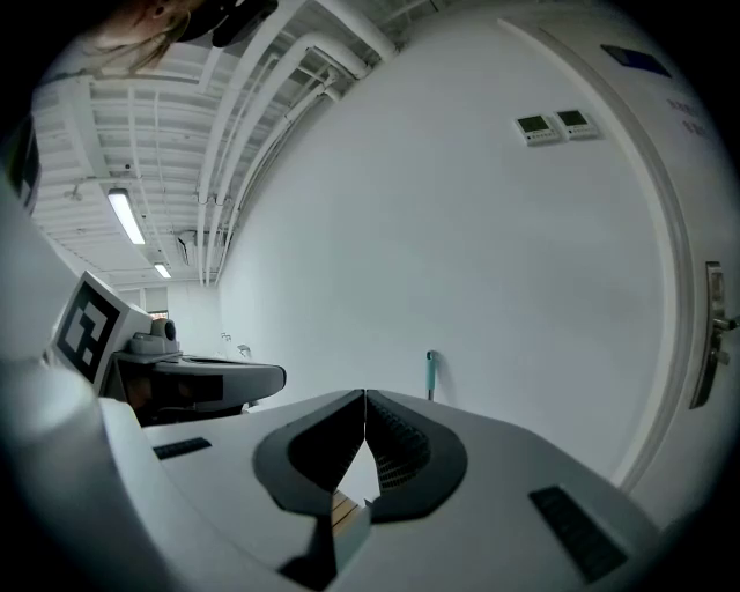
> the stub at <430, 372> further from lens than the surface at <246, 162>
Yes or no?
No
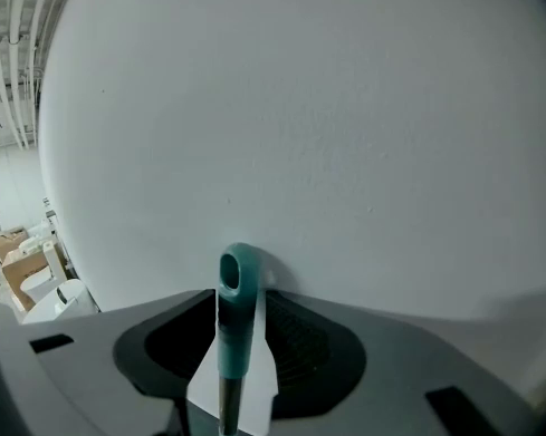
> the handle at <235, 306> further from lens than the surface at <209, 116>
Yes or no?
Yes
